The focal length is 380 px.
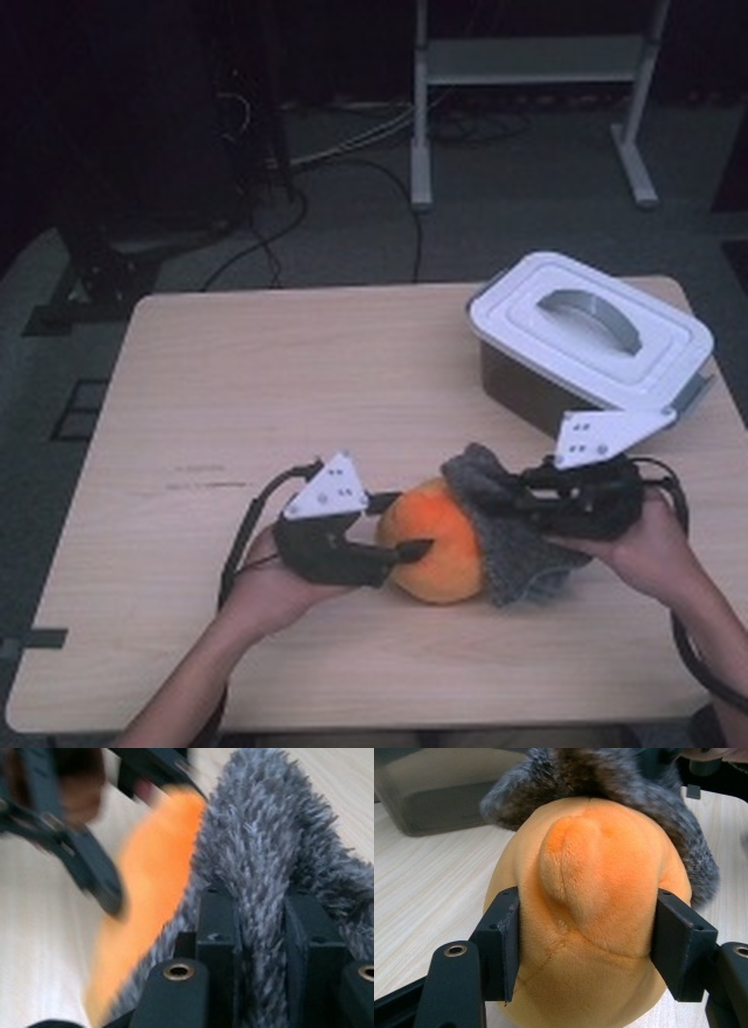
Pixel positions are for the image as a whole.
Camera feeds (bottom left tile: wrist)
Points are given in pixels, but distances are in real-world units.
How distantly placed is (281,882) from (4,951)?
0.248 meters

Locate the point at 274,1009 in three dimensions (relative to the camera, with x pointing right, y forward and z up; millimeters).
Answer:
(19, 81, -27)

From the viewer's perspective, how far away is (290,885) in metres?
0.096

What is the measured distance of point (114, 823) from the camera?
1.242 ft

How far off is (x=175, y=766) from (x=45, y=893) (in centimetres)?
18.5

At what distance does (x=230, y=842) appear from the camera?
95 millimetres

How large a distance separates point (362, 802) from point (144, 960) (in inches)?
14.05

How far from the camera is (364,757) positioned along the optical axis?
44.1cm

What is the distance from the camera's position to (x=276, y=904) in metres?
0.088

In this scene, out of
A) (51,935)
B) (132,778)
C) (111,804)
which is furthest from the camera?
(111,804)

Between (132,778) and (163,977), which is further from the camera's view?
(132,778)

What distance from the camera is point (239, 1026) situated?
0.273 feet

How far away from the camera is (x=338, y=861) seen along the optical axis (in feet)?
0.322

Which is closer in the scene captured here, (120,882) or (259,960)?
(259,960)

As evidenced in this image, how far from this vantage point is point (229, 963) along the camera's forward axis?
0.073 m

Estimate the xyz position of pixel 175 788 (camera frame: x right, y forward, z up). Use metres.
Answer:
(-0.005, 0.188, 0.050)

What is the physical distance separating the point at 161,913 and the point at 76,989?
15.2 cm
